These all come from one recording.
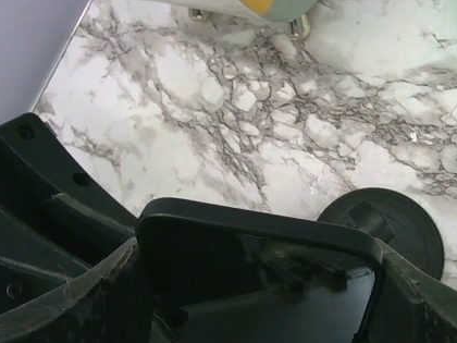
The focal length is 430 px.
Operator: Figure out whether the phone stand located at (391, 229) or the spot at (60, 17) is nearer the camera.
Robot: the phone stand located at (391, 229)
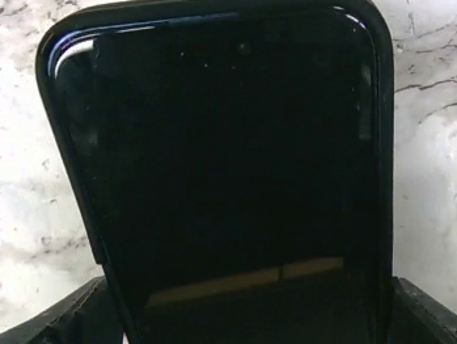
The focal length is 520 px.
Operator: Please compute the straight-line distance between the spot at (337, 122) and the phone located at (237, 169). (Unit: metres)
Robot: 0.026 m
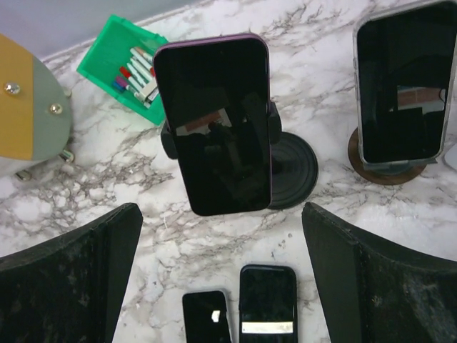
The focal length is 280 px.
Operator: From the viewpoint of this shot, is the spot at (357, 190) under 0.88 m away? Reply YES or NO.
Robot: YES
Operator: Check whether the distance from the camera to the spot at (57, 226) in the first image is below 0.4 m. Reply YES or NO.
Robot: YES
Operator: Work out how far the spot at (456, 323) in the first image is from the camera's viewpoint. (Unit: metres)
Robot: 0.070 m
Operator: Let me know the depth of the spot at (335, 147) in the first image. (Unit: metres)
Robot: 0.382 m
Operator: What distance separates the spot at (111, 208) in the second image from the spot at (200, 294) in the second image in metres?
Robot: 0.033 m
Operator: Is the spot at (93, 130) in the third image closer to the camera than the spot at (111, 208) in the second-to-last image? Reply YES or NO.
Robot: NO
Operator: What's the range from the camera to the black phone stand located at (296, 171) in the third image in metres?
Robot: 0.377 m
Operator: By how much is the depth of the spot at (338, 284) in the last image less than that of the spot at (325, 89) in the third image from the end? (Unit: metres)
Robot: 0.298 m
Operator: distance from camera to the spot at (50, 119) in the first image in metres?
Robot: 0.587 m
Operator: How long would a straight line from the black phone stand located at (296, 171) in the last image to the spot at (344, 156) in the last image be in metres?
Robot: 0.067 m
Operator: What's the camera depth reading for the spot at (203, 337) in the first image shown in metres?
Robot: 0.148 m
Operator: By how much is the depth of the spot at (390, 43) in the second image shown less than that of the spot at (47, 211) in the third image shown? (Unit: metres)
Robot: 0.441 m
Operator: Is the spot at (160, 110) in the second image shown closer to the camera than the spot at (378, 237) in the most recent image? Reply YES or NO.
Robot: NO
